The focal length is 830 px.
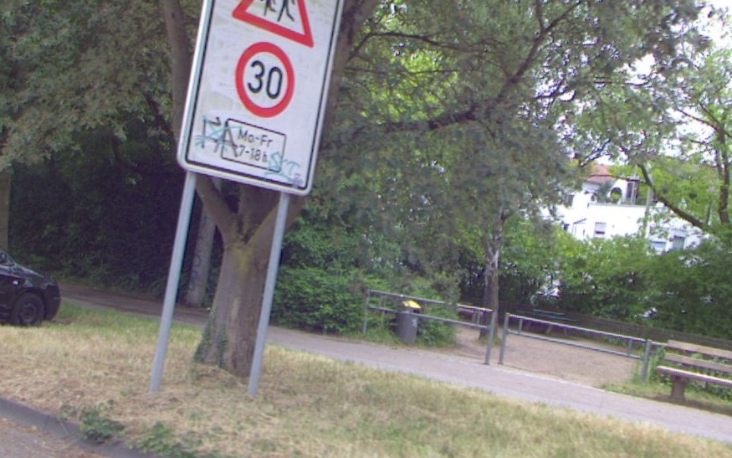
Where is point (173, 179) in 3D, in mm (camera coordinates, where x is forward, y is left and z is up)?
(19924, 4618, 1144)

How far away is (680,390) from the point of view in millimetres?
12668

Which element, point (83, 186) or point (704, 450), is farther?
point (83, 186)

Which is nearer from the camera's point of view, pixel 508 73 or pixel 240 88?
pixel 240 88

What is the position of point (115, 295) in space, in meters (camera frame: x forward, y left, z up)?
(18.87, 5.73, -1.46)

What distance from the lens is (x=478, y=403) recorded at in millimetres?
8901

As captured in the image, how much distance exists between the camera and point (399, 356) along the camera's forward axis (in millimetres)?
14172

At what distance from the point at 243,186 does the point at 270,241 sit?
996mm

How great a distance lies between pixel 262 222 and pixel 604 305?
3047 cm

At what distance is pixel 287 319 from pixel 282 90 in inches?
411

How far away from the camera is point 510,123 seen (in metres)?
7.11

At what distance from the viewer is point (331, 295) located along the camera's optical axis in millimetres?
16276

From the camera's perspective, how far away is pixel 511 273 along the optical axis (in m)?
34.3

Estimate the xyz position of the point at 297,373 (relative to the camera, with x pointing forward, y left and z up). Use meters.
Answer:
(9.68, 0.80, -1.64)

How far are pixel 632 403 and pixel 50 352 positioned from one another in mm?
8142

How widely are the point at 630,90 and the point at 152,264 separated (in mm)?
13234

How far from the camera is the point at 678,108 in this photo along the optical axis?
845 centimetres

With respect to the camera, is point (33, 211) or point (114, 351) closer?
point (114, 351)

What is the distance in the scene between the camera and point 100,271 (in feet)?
66.2

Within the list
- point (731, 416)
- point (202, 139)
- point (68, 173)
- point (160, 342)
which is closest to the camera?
point (202, 139)

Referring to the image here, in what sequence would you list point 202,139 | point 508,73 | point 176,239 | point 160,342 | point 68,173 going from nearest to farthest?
point 202,139
point 508,73
point 160,342
point 176,239
point 68,173

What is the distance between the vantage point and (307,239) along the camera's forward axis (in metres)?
17.0

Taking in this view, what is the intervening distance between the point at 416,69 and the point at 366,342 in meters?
8.60
